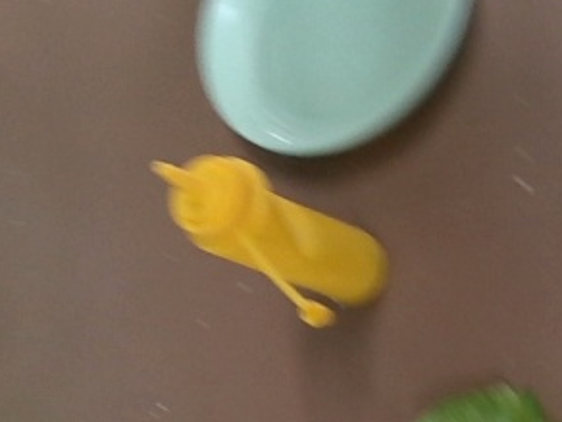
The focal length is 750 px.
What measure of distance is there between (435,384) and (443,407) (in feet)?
0.083

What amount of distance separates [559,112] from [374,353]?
17.4 centimetres

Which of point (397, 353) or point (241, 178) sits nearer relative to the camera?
point (241, 178)

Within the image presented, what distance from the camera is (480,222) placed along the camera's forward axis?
0.422 m

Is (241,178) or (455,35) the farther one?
(455,35)

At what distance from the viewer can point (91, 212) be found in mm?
617

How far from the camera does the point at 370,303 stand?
451mm

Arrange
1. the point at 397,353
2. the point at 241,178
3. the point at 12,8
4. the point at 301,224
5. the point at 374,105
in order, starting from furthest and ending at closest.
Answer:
the point at 12,8
the point at 374,105
the point at 397,353
the point at 301,224
the point at 241,178

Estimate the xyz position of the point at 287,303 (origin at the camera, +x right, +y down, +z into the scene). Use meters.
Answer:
(0.005, 0.061, 0.487)

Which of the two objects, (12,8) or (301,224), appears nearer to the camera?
(301,224)

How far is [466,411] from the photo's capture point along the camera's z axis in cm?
38.1

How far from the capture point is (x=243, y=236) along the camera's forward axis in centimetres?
34.8

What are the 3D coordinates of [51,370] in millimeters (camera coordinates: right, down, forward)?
(-182, 129, 605)

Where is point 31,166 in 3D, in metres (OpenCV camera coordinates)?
(-0.211, -0.035, 0.674)

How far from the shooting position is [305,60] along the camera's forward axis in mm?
518

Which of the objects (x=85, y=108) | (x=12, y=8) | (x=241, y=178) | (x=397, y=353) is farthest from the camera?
(x=12, y=8)

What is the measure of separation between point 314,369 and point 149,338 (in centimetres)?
14.6

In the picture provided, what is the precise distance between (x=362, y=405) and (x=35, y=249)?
33.8cm

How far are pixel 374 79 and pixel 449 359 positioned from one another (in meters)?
0.180

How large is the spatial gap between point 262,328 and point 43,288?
8.96 inches

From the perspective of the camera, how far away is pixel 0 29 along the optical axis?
29.16 inches

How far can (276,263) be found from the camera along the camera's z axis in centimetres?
37.5

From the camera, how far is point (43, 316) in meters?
0.623
